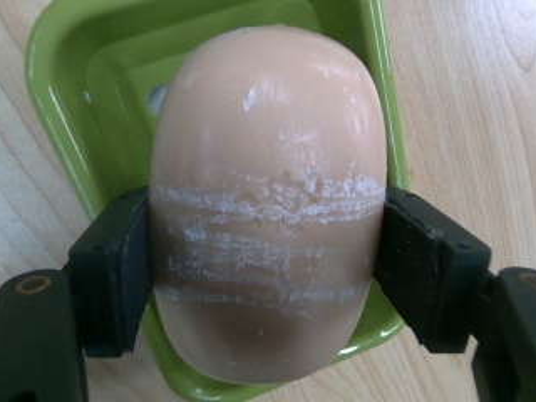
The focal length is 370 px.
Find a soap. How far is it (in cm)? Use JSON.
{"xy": [268, 201], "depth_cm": 7.1}
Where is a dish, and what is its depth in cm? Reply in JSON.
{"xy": [67, 92], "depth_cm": 8.9}
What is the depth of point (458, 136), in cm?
15.5
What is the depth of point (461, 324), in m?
0.071
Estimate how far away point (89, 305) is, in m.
0.067
